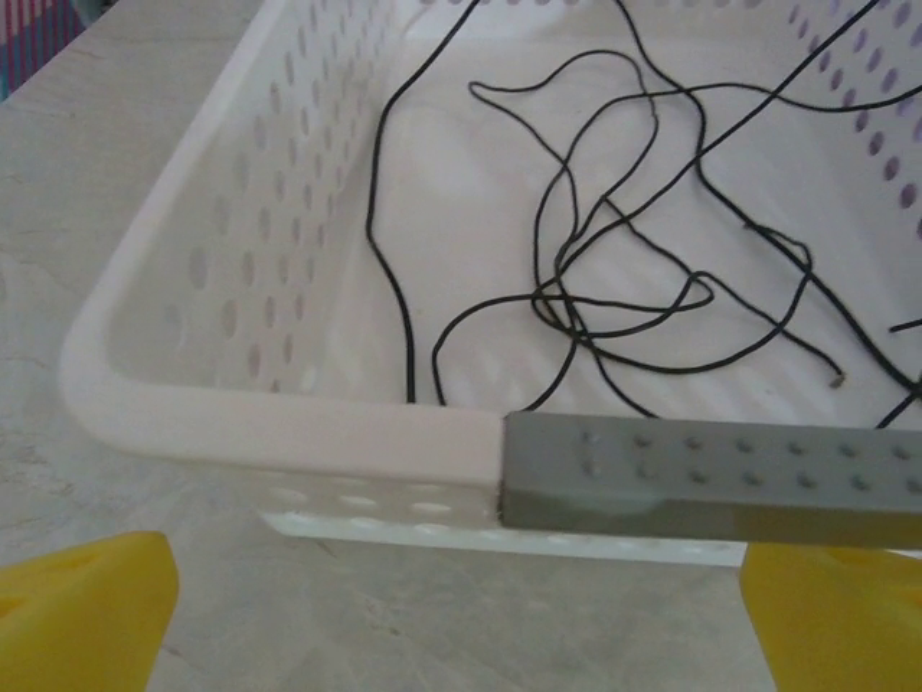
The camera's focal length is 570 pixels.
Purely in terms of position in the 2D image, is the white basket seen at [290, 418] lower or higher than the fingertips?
The white basket seen at [290, 418] is higher in the 2D image.
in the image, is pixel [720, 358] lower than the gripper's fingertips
No.
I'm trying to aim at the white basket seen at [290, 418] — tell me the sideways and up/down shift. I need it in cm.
Adjust 2.2 centimeters left and 3.2 centimeters up.
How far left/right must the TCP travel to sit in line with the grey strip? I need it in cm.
Probably 3.2 centimeters right.
